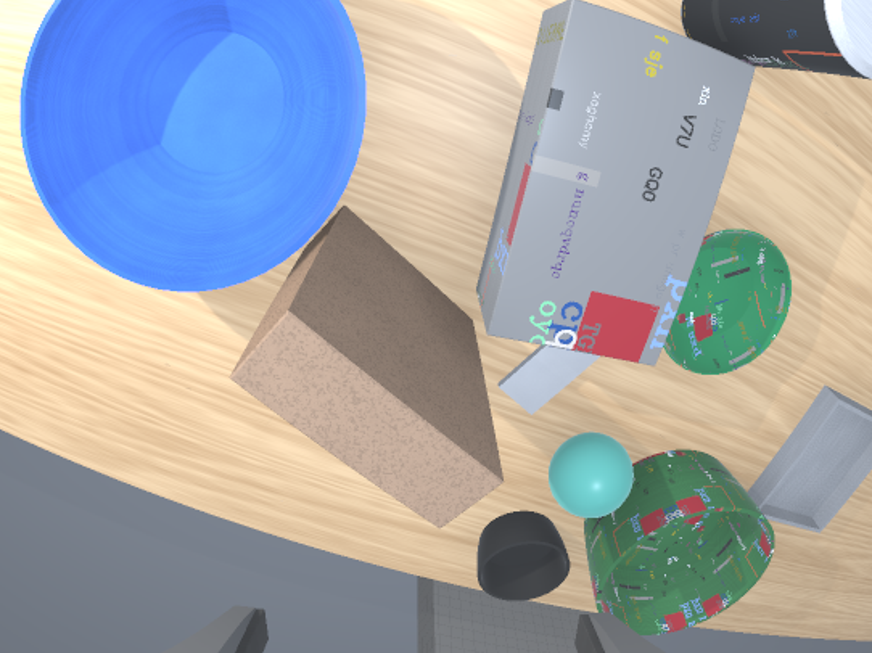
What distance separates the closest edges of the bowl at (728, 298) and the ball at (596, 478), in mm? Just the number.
64
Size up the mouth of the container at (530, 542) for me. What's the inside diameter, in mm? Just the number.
64
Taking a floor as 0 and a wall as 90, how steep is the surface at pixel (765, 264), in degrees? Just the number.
44
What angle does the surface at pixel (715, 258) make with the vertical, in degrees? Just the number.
90
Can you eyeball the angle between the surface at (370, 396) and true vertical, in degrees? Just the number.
90
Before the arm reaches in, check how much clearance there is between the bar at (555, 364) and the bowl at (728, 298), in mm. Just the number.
36
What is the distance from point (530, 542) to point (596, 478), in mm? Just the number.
79
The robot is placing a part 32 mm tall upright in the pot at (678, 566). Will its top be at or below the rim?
yes
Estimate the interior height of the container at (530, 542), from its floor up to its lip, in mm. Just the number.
31
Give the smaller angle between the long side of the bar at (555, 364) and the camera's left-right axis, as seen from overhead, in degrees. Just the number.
46
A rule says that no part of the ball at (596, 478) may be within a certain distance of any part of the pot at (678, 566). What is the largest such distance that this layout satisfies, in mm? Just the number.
8
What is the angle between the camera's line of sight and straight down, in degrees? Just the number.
25
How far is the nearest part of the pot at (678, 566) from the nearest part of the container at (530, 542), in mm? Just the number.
14
